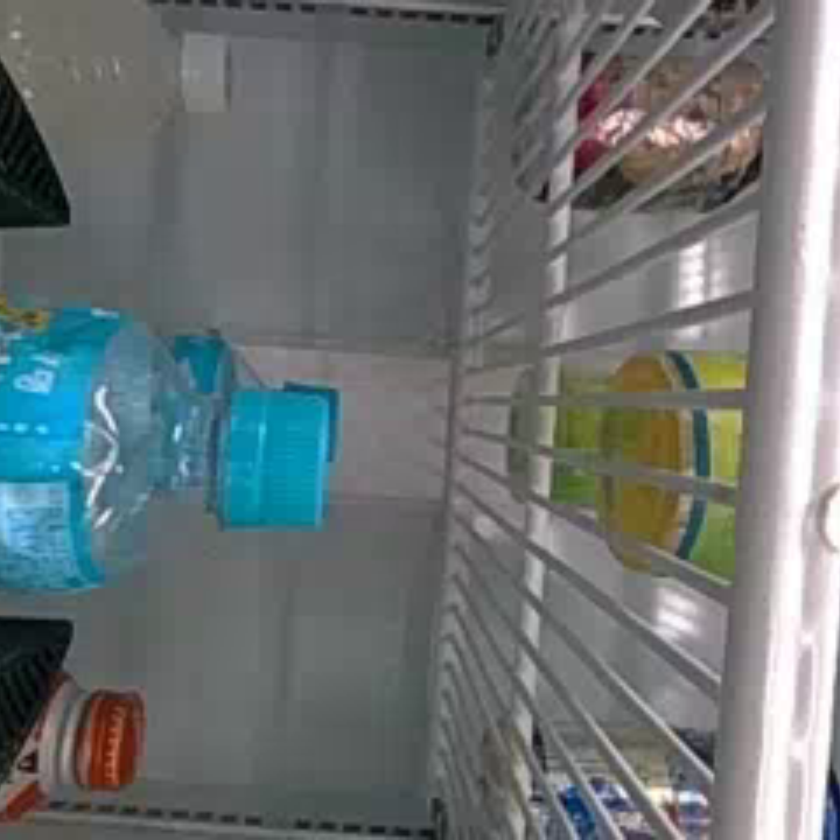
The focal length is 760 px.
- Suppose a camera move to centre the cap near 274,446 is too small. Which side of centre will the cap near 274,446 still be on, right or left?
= left
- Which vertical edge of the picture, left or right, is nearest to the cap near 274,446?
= left
